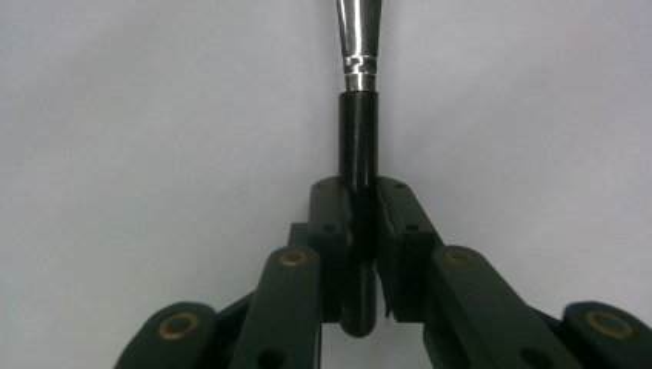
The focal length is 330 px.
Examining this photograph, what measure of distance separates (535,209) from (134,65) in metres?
0.144

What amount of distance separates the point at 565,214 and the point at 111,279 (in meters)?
0.156

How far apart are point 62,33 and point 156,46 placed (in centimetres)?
2.8

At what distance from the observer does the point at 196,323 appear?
56 millimetres

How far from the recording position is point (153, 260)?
0.107 metres

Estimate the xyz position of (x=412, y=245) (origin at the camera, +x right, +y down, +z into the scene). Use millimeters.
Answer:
(18, 13, 70)

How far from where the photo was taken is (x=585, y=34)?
0.386 ft

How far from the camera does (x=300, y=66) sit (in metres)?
0.110

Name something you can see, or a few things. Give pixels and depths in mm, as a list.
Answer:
- handle (359,152): 84 mm

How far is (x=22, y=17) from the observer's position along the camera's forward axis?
10.2 cm

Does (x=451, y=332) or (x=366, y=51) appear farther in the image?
(x=366, y=51)

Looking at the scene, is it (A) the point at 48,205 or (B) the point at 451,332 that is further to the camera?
(A) the point at 48,205

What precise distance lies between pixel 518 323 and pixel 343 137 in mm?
54

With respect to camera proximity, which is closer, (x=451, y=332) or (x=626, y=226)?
(x=451, y=332)

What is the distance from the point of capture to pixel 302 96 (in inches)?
4.33

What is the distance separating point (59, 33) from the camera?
103 mm

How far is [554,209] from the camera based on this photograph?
118mm

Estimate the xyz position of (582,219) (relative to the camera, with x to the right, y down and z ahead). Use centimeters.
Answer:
(9.2, 1.2, 11.9)
